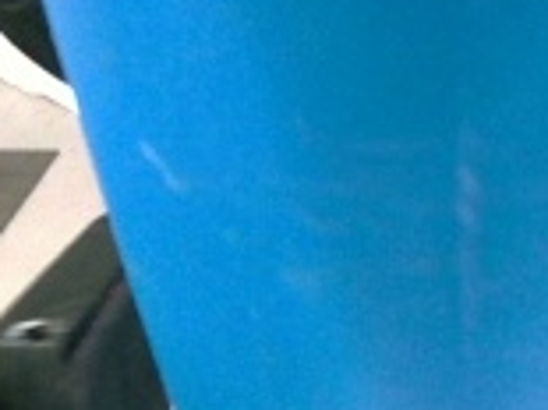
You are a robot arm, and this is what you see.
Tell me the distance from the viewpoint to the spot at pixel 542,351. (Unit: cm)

6.6 centimetres

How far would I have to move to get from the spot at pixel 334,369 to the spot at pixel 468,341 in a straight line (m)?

0.013 metres

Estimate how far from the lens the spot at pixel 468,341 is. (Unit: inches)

2.6 inches

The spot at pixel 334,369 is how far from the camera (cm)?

7.0 centimetres

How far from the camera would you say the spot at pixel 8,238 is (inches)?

58.6 inches

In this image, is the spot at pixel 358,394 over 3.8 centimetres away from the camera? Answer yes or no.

yes

